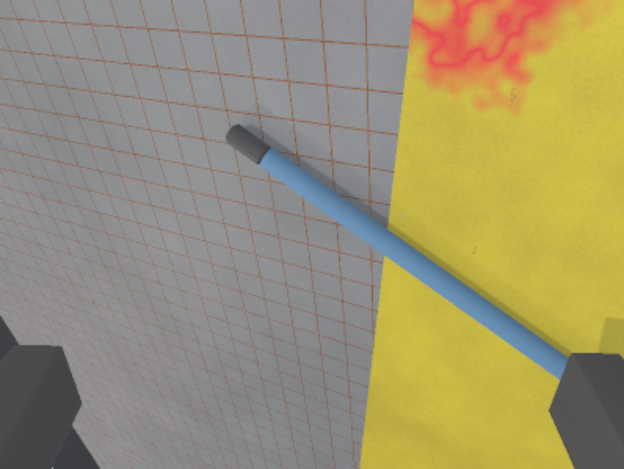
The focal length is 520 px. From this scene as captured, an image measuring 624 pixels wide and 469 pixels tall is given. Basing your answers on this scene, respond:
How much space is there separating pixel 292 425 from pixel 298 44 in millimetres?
209

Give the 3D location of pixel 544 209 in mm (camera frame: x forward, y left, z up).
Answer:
(140, -63, 7)

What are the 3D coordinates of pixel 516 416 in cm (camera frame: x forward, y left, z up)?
(19.5, -7.6, -6.8)

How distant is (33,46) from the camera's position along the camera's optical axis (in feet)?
0.643

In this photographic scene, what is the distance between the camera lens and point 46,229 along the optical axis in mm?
278

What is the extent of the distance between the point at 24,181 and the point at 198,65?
143mm

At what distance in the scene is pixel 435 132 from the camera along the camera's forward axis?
0.465ft

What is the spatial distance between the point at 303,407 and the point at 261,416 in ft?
0.131

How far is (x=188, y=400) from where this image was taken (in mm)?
327

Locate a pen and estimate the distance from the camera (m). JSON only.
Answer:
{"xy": [397, 250], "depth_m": 0.164}

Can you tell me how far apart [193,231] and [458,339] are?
114 millimetres

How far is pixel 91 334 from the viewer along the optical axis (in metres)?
0.335

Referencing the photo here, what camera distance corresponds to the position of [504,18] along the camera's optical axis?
117mm

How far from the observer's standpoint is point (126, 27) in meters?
0.170

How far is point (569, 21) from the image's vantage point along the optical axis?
0.112 m
